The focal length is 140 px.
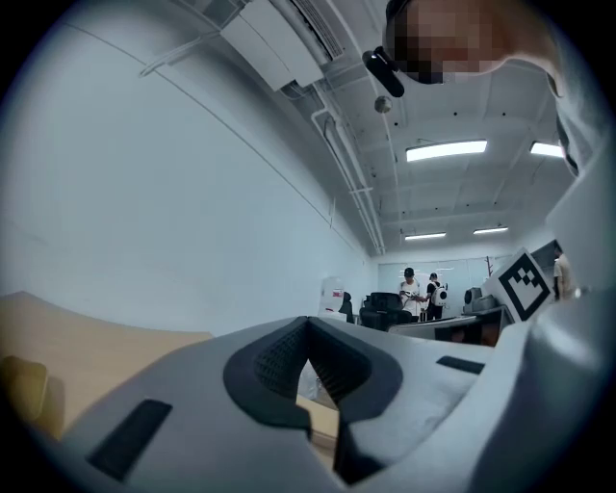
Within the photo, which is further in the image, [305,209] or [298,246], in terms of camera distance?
[305,209]

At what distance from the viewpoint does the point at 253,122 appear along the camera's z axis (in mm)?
1049

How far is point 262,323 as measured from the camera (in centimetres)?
102.7

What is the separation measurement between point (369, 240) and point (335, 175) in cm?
279.9

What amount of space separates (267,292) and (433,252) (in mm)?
4951

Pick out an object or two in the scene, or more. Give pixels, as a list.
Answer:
- table (95, 337)

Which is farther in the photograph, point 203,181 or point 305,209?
point 305,209

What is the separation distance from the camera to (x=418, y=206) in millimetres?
3587

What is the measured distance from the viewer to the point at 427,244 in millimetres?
3843

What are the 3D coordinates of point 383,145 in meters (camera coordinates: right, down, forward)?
(1.331, -1.771, 2.074)

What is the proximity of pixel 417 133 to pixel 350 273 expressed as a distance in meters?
2.927

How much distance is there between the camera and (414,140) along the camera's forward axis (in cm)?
187.9

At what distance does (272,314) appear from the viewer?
113.4 cm

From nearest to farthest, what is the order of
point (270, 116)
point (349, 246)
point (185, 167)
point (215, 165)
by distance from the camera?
point (185, 167)
point (215, 165)
point (270, 116)
point (349, 246)

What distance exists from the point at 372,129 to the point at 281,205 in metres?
2.148

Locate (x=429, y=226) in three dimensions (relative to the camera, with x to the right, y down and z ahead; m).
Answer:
(3.995, -0.671, 3.919)

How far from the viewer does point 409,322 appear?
1.077m

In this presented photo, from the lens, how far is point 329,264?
6.925 ft
